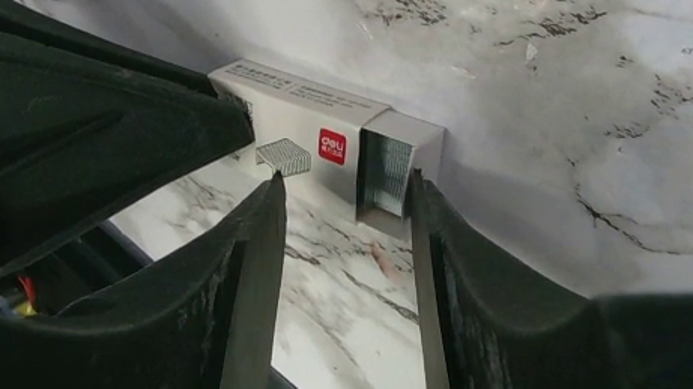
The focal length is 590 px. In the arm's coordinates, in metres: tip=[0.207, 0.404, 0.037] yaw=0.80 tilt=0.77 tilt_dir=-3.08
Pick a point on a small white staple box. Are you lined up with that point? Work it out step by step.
Small white staple box: at (314, 137)
Where the gripper would land if lowered vertically: (357, 187)
Offset right in the image ≈ -0.014 m
Offset up in the image ≈ 0.010 m
Image right, in the arm's axes = (cos(yaw), sin(yaw)) = (cos(0.80), sin(0.80)) = (0.697, 0.717)
Image up, in the arm's axes = (-sin(yaw), cos(yaw)) = (-0.717, 0.697)
Move = offset right × image right + offset up × image up = -0.014 × (0.697, 0.717) + 0.010 × (-0.717, 0.697) = (-0.017, -0.003) m
New position = tip + move = (0.207, 0.404) + (-0.017, -0.003) = (0.190, 0.401) m
Distance to move = √((-0.017)² + (-0.003)²) = 0.017 m
Lined up (within 0.02 m)? 0.017 < 0.02, so yes
